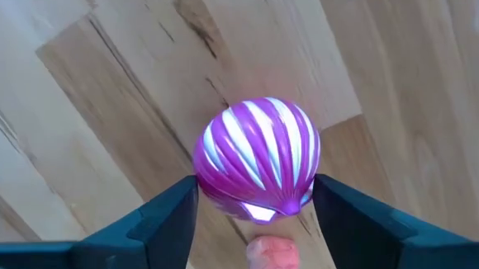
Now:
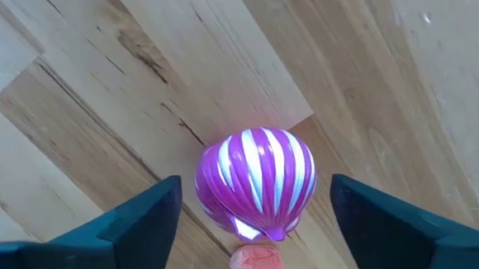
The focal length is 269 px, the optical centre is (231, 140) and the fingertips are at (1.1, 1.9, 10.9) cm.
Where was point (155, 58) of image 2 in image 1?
[209, 30]
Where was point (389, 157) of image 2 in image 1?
[432, 170]
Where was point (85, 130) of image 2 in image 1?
[124, 95]
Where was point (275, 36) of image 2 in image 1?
[339, 25]
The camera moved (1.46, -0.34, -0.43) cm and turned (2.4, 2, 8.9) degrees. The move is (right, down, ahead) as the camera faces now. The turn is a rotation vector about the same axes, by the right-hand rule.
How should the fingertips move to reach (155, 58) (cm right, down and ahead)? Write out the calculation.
In image 1: (209, 30)
Lens distortion: small
Without the rotation = (209, 30) rotated by (-2.4, -2, -8.9) degrees = (184, 48)
Shift in x = 184 - 155 = 29 px
Pixels from centre = 184 - 231 = -47 px
Depth = (focal length * move right - pixels from centre * move ahead) / shift = (269 * 1.46 - (-47) * (-0.43)) / 29 = (392.74 - 20.21) / 29 = 372.53 / 29 = 12.8 cm
Right of the camera = (x - centre x) * depth / focal length = (155 - 231) * 12.8 / 269 = -3.6 cm
Down from the camera = (y - centre y) * depth / focal length = (58 - 140) * 12.8 / 269 = -3.9 cm
Offset = (right, down, depth) - fingertips = (-3.6, -3.9, 12.8) - (1.1, 1.9, 10.9) = (-4.7, -5.8, 1.9) cm
If I closed now, would that point be between the fingertips? no
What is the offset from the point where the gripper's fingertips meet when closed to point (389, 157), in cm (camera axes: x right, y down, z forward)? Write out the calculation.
In image 1: (432, 170)
Lens distortion: small
Without the rotation = (432, 170) rotated by (-2.4, -2, -8.9) degrees = (421, 150)
Shift in x = 421 - 389 = 32 px
Pixels from centre = 421 - 231 = 190 px
Depth = (focal length * move right - pixels from centre * move ahead) / shift = (269 * 1.46 - 190 * (-0.43)) / 32 = (392.74 - (-81.7)) / 32 = 474.44 / 32 = 14.8 cm
Right of the camera = (x - centre x) * depth / focal length = (389 - 231) * 14.8 / 269 = 8.7 cm
Down from the camera = (y - centre y) * depth / focal length = (157 - 140) * 14.8 / 269 = 0.9 cm
Offset = (right, down, depth) - fingertips = (8.7, 0.9, 14.8) - (1.1, 1.9, 10.9) = (7.6, -1.0, 3.9) cm
If I closed now, would that point be between the fingertips? no
